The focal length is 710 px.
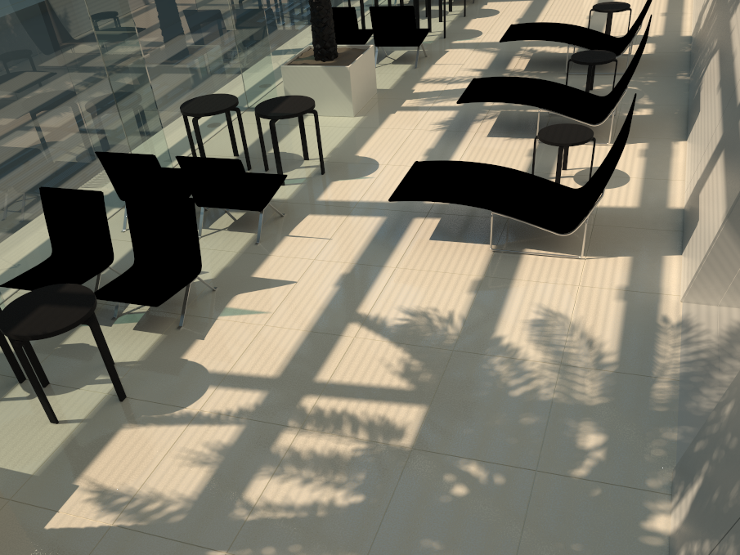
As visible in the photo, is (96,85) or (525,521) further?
(96,85)

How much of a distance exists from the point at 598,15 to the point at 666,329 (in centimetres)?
961

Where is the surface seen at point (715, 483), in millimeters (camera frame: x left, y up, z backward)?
(-1757, -1034, -3513)

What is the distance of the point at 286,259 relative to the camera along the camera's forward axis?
7.05m

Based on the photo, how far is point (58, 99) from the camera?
292 inches

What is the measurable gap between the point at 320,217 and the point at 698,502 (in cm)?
504

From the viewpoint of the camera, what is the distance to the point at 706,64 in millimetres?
9299

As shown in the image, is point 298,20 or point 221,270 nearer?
point 221,270

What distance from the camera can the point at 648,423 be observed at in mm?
4694

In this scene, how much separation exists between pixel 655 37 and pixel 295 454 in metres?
10.3

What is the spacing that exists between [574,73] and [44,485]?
9267 millimetres

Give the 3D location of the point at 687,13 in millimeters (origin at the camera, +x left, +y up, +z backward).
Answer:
(-5385, 4382, -13297)

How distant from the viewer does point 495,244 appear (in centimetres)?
696

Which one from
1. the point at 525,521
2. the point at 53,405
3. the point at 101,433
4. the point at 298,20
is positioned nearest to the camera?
the point at 525,521

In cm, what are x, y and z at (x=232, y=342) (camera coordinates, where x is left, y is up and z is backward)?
(114, -53, -591)

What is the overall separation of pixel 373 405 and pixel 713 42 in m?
7.08

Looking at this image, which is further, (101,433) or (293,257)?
(293,257)

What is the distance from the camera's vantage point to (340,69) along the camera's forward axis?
1007 cm

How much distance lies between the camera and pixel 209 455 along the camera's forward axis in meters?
4.75

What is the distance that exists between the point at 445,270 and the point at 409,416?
2006 mm

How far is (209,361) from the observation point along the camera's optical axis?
5.70 meters

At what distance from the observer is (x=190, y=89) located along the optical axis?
31.5ft

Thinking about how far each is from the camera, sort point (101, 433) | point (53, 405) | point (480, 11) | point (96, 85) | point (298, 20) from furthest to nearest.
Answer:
1. point (480, 11)
2. point (298, 20)
3. point (96, 85)
4. point (53, 405)
5. point (101, 433)
